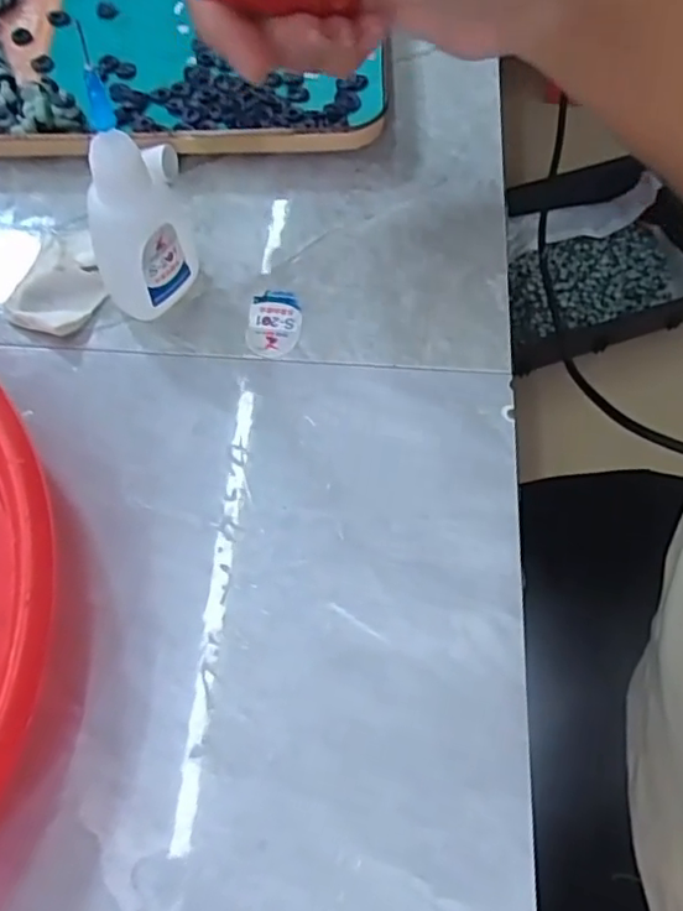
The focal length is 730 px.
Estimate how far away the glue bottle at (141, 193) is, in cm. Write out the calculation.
Opposite edges: (89, 66), (143, 321)
Physical span ≈ 8.2 cm
Span in the image = √((143 - 89)² + (321 - 66)²) = 261 px
Depth = focal length · physical span / span in the image = 730 · 8.2 / 261 = 22.9 cm
